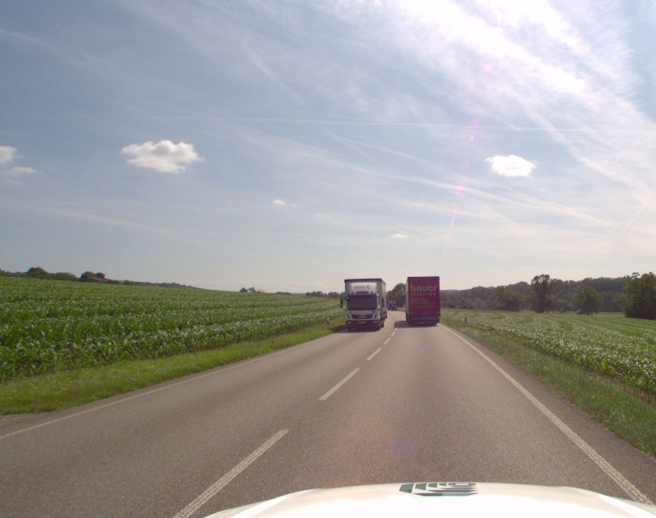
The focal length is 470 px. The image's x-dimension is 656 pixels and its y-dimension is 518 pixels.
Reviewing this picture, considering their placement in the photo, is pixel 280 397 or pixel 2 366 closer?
pixel 280 397

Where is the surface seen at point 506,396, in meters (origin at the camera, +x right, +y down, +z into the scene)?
(2.99, 2.25, 7.21)

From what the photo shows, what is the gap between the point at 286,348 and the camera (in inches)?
761

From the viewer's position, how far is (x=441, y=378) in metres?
9.60

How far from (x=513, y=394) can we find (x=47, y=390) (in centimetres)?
877

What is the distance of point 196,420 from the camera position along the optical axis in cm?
710

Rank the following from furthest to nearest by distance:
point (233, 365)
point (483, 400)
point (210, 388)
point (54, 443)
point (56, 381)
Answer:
point (233, 365), point (56, 381), point (210, 388), point (483, 400), point (54, 443)

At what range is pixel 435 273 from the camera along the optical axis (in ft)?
117

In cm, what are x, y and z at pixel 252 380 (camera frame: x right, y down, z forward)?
(-152, 264, 1063)

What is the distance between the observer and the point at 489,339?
17.7 metres

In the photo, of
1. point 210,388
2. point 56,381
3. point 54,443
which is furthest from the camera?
point 56,381

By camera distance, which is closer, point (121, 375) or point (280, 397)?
point (280, 397)

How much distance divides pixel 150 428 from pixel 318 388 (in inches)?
127

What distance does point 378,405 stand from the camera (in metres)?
7.13

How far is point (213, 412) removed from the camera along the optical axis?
747 cm

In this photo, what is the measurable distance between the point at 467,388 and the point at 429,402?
1315mm

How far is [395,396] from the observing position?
7696mm

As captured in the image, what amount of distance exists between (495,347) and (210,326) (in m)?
15.1

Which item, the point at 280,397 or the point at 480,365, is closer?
the point at 280,397

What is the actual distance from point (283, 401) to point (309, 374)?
331 centimetres

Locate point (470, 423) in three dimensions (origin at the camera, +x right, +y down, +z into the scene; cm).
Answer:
(186, 209, 567)

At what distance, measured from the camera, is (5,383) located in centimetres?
1205

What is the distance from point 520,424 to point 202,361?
10.2 meters
